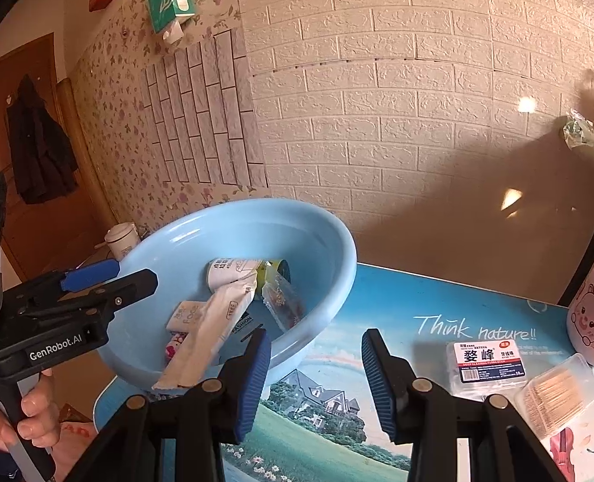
Q: is the floss box @ (490, 358) behind point (184, 166) depth-wise
A: Nope.
Q: how far is the floss box @ (490, 358) from the basin @ (336, 236) in real life
Report lengths in cm.
A: 18.1
Q: Find the distance between point (274, 212) and point (98, 204). Report lengths in cm.
A: 210.1
